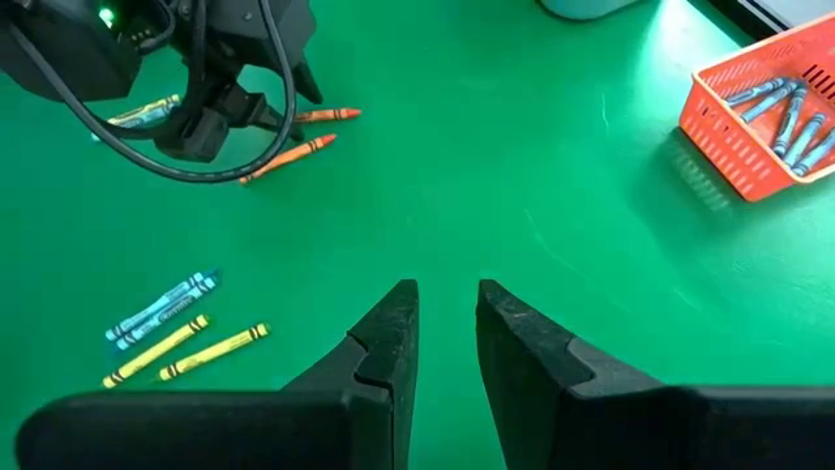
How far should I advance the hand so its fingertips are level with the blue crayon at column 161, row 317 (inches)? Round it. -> Roughly 7 in.
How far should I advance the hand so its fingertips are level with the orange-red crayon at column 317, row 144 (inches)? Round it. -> Roughly 11 in.
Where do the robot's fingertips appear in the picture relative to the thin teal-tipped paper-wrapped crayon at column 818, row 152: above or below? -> In the picture, the robot's fingertips are below the thin teal-tipped paper-wrapped crayon at column 818, row 152.
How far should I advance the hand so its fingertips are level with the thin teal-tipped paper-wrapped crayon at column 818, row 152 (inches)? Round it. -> Roughly 10 in.
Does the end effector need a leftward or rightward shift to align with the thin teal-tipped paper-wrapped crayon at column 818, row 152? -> Easy: right.
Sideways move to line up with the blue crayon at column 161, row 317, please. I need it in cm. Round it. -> Roughly 20 cm left for the blue crayon at column 161, row 317.
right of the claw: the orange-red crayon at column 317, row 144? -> No.
